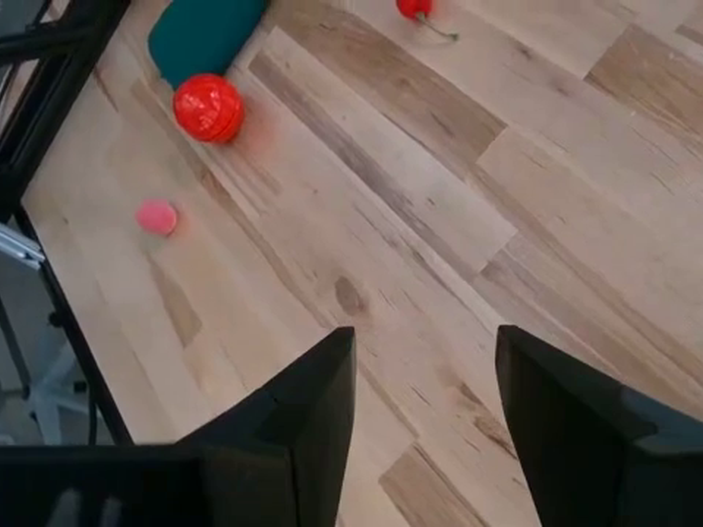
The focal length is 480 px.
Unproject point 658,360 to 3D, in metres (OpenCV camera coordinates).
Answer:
(0.149, 0.048, 0.219)

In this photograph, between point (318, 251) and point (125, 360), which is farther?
point (125, 360)

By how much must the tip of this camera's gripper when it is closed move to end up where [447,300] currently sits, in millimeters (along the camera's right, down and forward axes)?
(39, 4, 175)

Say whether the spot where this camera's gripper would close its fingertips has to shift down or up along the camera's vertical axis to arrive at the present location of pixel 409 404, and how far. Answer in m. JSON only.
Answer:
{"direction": "down", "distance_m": 0.068}

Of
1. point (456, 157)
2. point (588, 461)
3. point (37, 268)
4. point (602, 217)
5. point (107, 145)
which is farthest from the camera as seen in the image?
point (37, 268)

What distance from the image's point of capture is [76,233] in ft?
1.721

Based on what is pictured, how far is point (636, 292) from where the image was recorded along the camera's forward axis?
0.746ft

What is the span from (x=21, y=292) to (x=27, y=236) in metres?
1.894

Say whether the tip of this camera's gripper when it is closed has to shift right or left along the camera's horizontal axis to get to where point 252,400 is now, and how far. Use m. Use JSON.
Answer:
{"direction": "left", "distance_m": 0.033}

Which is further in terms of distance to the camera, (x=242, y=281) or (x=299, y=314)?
(x=242, y=281)

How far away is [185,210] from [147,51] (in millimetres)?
189

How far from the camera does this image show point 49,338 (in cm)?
198.0

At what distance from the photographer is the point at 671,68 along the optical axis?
0.230m

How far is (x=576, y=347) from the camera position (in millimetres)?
240

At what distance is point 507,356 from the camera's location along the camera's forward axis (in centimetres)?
9.3

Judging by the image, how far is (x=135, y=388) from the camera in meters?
0.441

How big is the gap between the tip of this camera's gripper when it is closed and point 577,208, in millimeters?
180

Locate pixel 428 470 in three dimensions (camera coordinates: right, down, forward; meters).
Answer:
(0.046, 0.123, 0.277)

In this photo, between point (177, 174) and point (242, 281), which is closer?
point (242, 281)

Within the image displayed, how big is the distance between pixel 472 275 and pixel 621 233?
83 millimetres

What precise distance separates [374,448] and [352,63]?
0.268 metres

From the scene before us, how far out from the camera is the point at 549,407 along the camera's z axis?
0.245 ft

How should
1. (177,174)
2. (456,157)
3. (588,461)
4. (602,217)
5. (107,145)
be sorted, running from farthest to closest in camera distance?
(107,145), (177,174), (456,157), (602,217), (588,461)

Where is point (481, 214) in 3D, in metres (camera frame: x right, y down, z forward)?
(0.078, -0.029, 0.278)

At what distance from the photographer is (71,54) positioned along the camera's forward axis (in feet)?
1.753

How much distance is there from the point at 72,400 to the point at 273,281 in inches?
69.57

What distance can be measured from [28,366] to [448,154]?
2119 mm
